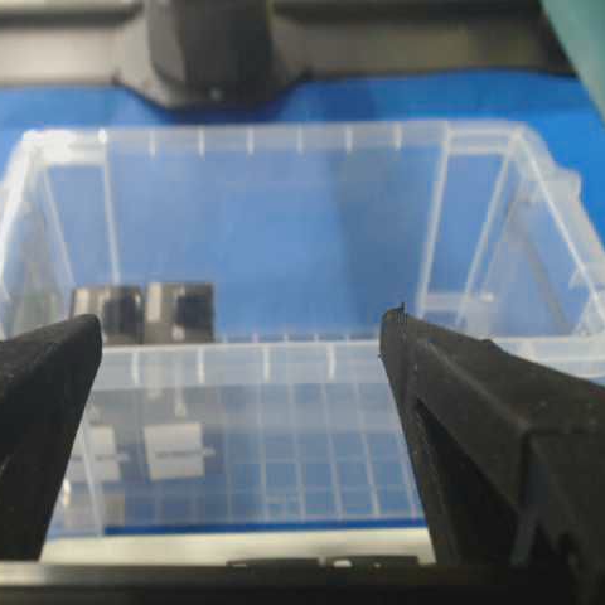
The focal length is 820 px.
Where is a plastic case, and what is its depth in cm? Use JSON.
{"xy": [316, 227], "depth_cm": 54.5}
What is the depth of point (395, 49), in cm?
79.5
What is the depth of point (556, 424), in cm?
8.8
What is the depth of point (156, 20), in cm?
71.6
